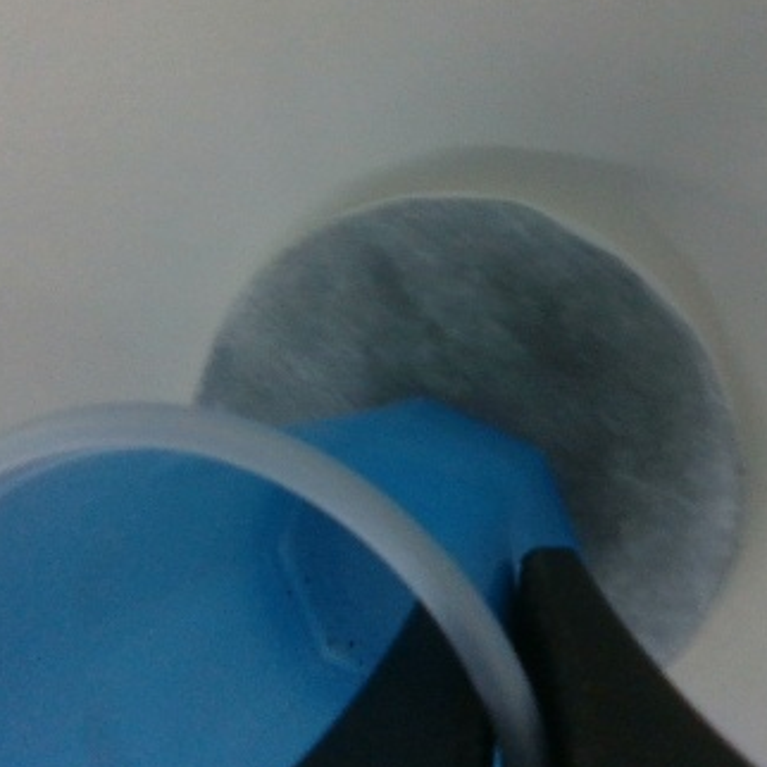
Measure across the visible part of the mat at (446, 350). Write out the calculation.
Real span ≈ 8.0 cm
Endpoints: (280, 256), (742, 517)
Apparent span = sqrt((742 - 280)^2 + (517 - 256)^2) = 531 px
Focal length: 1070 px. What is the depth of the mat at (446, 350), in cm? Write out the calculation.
Depth = focal length * real span / apparent span = 1070 * 8.0 / 531 = 16.1 cm
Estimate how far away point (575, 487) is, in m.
0.163
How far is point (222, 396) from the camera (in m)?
0.173
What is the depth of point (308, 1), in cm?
16.7
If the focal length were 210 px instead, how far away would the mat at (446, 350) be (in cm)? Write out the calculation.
Depth = focal length * real span / apparent span = 210 * 8.0 / 531 = 3.2 cm
